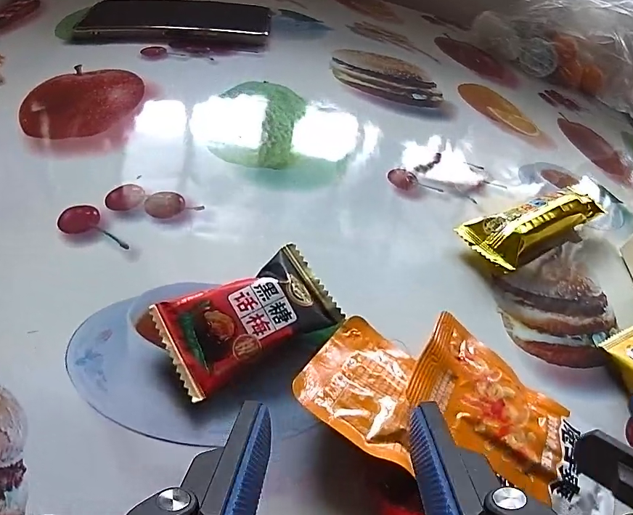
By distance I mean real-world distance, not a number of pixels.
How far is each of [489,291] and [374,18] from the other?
34.8cm

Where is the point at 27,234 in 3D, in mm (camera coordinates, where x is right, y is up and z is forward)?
(-134, 14, 175)

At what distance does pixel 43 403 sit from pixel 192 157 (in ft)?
0.471

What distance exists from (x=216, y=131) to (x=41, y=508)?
0.207 m

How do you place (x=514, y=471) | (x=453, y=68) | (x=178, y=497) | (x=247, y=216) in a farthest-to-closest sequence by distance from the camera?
1. (x=453, y=68)
2. (x=247, y=216)
3. (x=514, y=471)
4. (x=178, y=497)

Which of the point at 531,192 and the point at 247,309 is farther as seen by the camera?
the point at 531,192

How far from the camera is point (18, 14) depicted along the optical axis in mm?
314

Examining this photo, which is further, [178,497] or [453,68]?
[453,68]

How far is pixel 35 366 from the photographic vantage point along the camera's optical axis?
14.1 centimetres

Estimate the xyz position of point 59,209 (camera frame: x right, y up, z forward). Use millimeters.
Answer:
(-122, 25, 187)

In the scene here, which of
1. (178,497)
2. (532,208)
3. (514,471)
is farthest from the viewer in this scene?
(532,208)

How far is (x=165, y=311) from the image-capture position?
0.156m

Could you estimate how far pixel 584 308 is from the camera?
0.739 ft

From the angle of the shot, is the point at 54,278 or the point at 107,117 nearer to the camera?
the point at 54,278

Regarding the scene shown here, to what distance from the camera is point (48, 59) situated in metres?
0.267

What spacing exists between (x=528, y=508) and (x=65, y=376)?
6.03 inches

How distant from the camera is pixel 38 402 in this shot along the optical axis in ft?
0.438

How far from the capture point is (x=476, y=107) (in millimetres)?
346

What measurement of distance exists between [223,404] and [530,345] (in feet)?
0.483

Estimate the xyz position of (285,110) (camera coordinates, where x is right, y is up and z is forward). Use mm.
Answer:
(-20, 93, 272)

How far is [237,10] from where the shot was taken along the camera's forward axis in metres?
0.345

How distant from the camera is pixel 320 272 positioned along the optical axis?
198 mm
